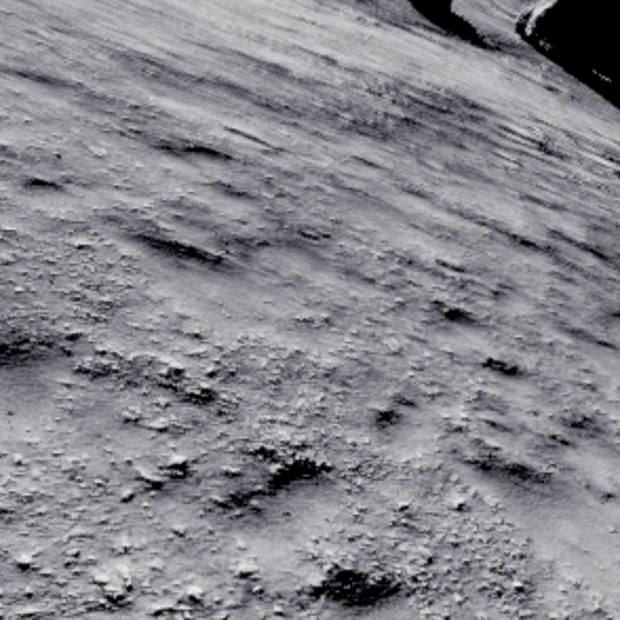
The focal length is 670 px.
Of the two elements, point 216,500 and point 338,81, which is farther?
point 338,81

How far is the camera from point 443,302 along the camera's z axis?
876cm

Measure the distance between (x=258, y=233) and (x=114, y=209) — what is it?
1.64 meters

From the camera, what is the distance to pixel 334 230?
9.25 meters

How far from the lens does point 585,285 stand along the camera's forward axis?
11.4 meters

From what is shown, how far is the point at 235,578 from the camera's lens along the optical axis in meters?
4.26

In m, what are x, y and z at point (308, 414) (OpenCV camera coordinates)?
(0.03, 0.91, 5.88)

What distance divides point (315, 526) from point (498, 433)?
2.73 m

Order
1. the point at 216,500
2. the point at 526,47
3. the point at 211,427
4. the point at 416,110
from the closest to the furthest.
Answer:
1. the point at 216,500
2. the point at 211,427
3. the point at 416,110
4. the point at 526,47

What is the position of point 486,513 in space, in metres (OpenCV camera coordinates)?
(1.55, 1.78, 5.62)

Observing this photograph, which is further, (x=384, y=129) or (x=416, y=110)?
(x=416, y=110)

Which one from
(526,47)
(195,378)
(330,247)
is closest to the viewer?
(195,378)

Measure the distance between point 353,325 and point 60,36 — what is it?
24.6 ft

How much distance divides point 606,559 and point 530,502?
0.84 m

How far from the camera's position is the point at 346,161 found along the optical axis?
12037 millimetres

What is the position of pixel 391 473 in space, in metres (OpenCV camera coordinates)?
(0.71, 1.40, 5.63)

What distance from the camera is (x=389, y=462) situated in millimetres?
5739

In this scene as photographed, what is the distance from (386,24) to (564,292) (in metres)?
22.2

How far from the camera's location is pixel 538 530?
5.68m

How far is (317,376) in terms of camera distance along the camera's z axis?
639 cm

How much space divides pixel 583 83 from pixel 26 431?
39.0 m

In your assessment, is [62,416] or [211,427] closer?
[62,416]

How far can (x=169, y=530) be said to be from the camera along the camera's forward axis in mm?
4394
